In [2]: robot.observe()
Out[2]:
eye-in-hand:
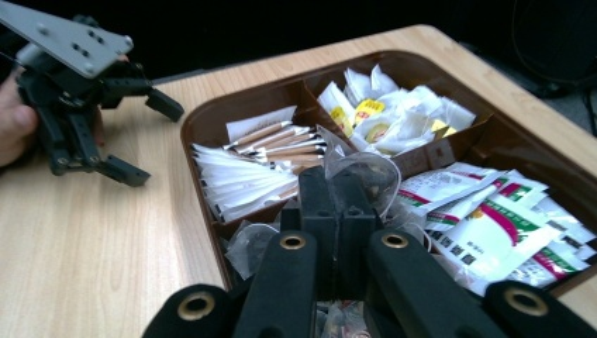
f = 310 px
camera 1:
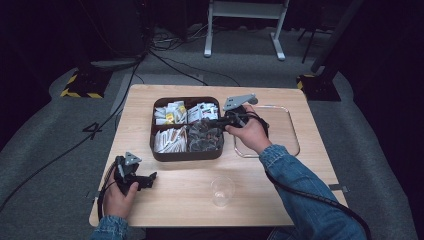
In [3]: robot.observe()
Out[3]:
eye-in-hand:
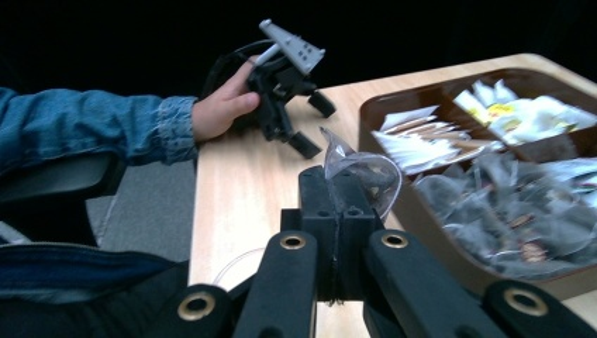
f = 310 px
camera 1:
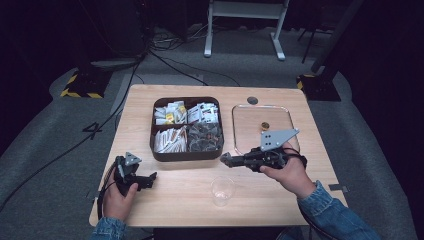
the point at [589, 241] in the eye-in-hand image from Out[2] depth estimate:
8.2 inches
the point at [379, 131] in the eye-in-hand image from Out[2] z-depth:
10.6 inches
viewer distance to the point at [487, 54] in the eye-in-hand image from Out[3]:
49.8 inches
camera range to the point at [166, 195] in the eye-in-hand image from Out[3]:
49.8 inches
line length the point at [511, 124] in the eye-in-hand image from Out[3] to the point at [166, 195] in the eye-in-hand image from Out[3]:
48.1 inches
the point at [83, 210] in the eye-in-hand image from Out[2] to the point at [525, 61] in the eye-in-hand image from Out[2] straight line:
66.3 inches
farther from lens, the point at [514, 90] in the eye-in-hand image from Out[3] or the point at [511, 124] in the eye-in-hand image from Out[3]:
The point at [514, 90] in the eye-in-hand image from Out[3]
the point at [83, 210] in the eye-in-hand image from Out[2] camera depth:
11.2 inches
